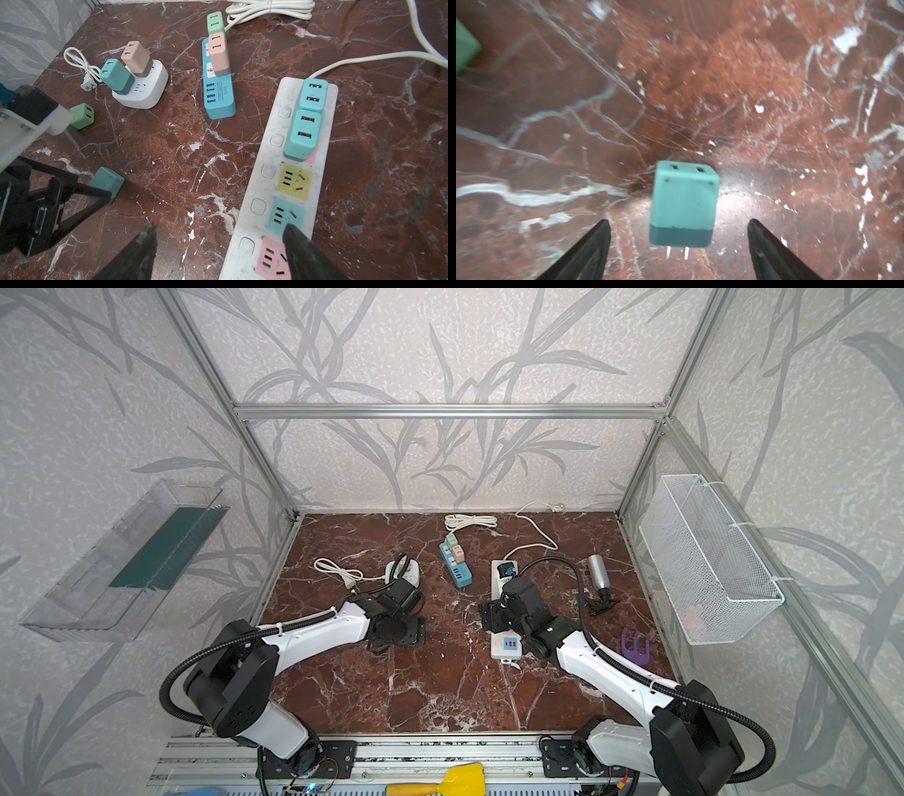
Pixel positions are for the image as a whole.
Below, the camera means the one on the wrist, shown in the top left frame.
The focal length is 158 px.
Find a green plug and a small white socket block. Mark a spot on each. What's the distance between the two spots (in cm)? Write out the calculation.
Green plug: pixel (81, 116), depth ~ 32.2 cm
Small white socket block: pixel (145, 94), depth ~ 29.8 cm
Offset in the image plane ~ 14.5 cm
Depth offset = 32.2 - 29.8 = 2.4 cm
Distance = sqrt(offset in the image plane**2 + depth offset**2) = sqrt(14.5**2 + 2.4**2) = 14.7 cm
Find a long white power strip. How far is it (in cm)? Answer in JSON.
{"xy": [260, 189], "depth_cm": 19.5}
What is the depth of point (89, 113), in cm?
34.0
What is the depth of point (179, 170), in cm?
26.0
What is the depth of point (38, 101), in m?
0.168
